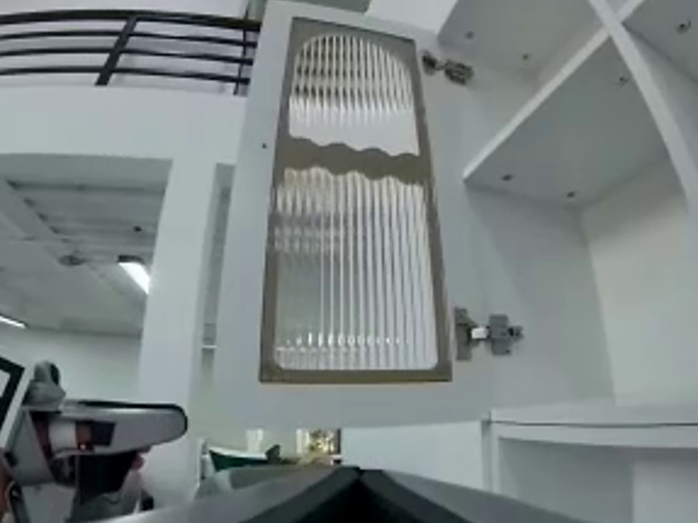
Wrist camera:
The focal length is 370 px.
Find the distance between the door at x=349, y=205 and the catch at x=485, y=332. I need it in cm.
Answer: 22.2 cm
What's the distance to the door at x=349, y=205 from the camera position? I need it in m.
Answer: 0.431 m
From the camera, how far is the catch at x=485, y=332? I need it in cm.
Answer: 42.5 cm
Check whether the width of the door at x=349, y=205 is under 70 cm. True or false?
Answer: True
